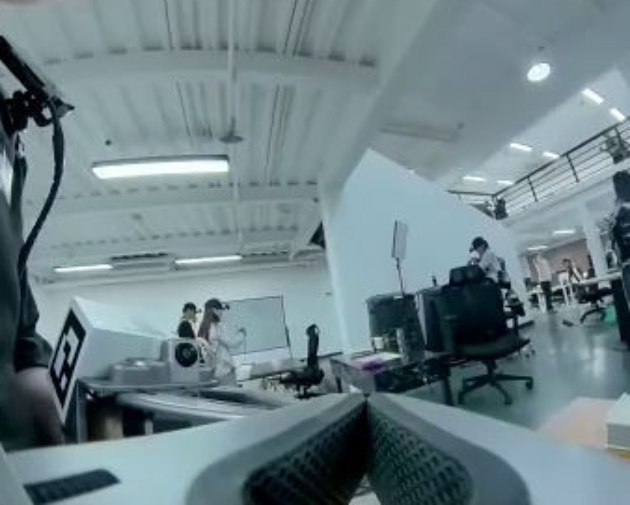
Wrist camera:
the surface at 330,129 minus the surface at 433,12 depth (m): 1.43
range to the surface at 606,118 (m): 3.20
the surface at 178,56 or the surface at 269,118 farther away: surface at 269,118
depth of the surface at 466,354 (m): 1.89
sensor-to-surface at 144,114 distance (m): 2.09
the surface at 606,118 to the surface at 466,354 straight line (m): 5.47
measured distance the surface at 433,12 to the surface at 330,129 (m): 1.50
